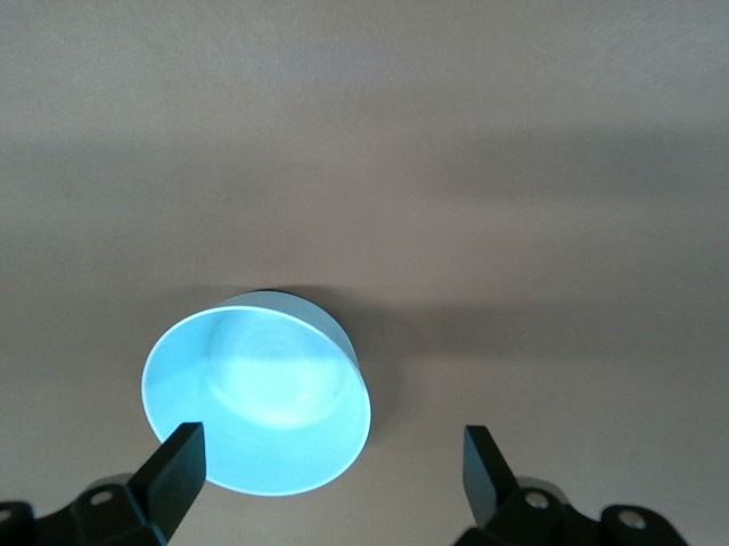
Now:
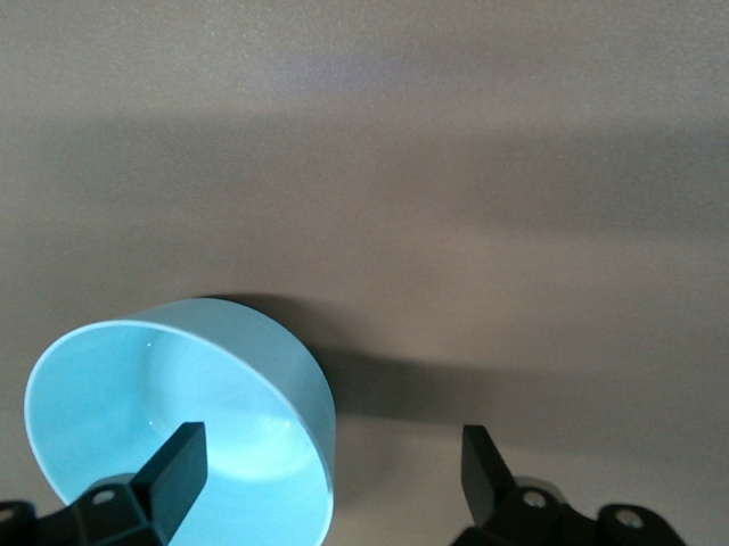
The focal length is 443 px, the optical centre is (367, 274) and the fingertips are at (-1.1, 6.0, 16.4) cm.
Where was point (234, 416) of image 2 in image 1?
[277, 376]
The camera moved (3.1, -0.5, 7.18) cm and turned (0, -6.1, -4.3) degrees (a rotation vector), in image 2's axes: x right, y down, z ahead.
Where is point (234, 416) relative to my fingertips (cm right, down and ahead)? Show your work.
Same point in image 1: (277, 376)
Lens distortion: small
With the camera's turn undone = (277, 376) rotated by (0, 6.1, 4.3) degrees = (318, 369)
Shift in x = 318 - 234 = 84 px
Pixels from centre = 318 - 367 = -49 px
Depth = (focal length * move right - pixels from centre * move ahead) / shift = (443 * 3.1 - (-49) * 7.18) / 84 = (1373.3 - (-351.82)) / 84 = 1725.12 / 84 = 20.5 cm
Right of the camera = (x - centre x) * depth / focal length = (234 - 367) * 20.5 / 443 = -6.2 cm
Down from the camera = (y - centre y) * depth / focal length = (416 - 274) * 20.5 / 443 = 6.6 cm
Offset = (right, down, depth) - fingertips = (-6.2, 6.6, 20.5) - (-1.1, 6.0, 16.4) = (-5.1, 0.6, 4.1) cm
Between the fingers? no
